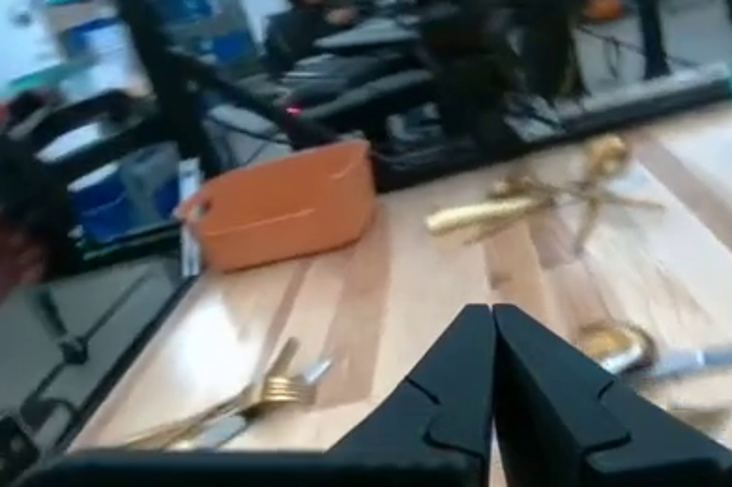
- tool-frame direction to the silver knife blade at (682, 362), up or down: down
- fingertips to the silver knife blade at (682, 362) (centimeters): 28
